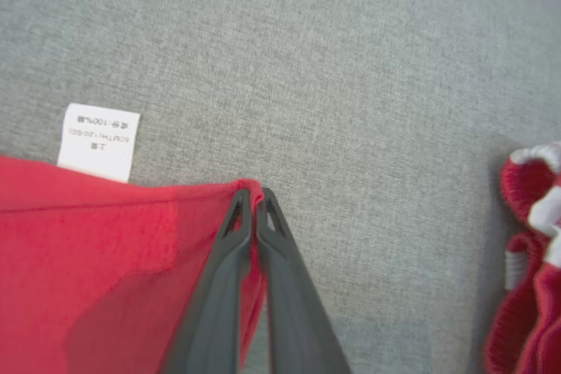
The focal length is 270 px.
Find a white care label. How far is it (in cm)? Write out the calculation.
Pixel: (99, 141)
Edges: (61, 135), (133, 148)
Span in the image = sqrt((133 - 61)^2 + (148 - 135)^2) = 73 px
Actual span: about 2.6 cm
Distance = focal length * actual span / span in the image = 270 * 2.6 / 73 = 9.6 cm
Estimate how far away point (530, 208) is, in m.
0.115
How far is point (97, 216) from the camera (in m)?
0.095
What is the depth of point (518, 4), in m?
0.161
